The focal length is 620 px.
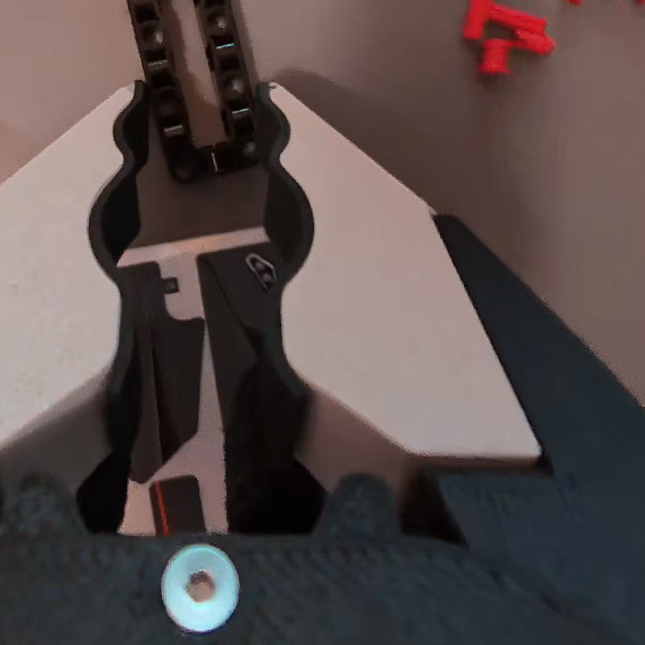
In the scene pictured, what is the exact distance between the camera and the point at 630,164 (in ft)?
0.59

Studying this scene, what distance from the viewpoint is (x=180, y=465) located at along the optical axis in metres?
0.17

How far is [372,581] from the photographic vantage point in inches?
2.30

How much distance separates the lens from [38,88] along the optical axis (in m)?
0.13

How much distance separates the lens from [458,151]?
0.17 m
